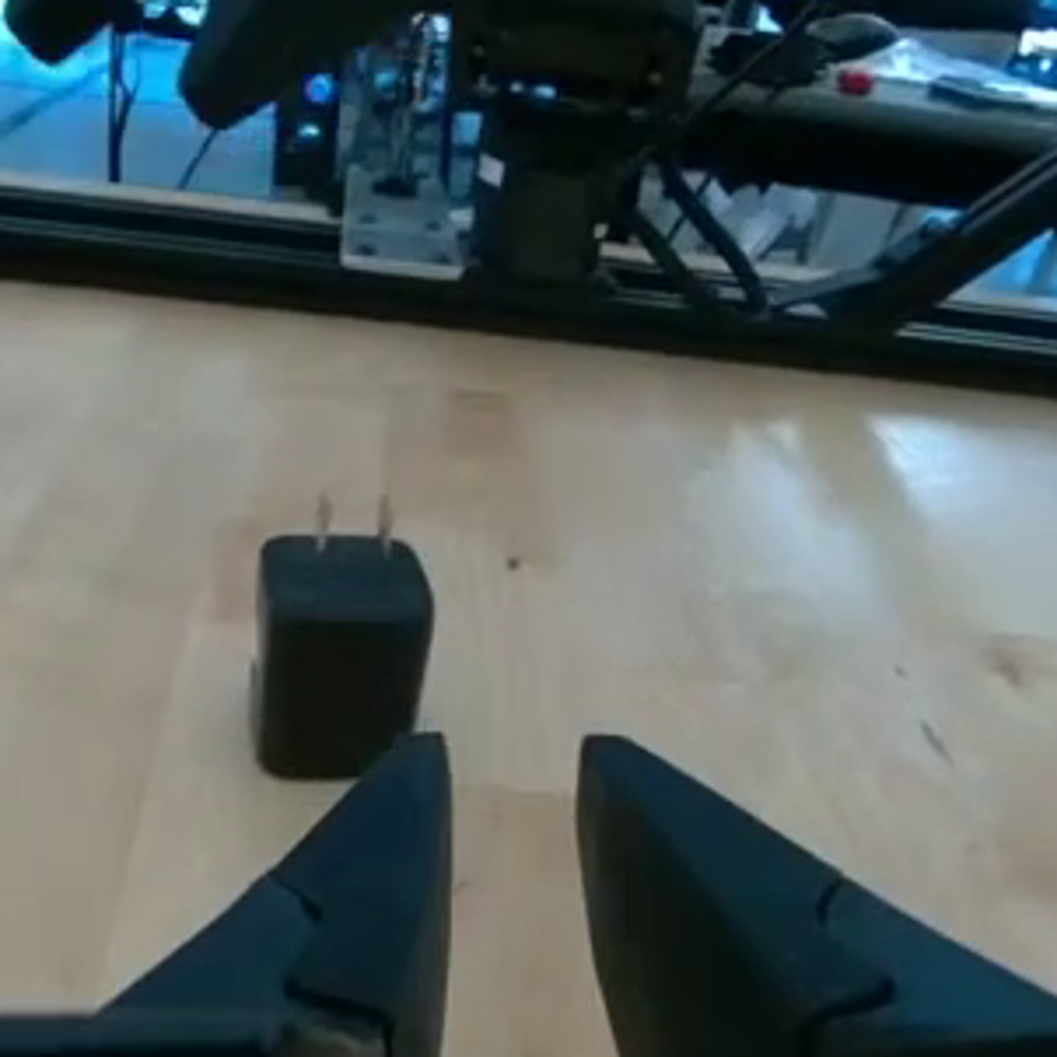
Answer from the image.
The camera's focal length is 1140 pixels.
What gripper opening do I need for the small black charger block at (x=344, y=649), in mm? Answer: 32
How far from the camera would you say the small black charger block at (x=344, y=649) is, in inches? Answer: 8.1
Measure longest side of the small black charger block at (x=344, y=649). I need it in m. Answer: 0.048
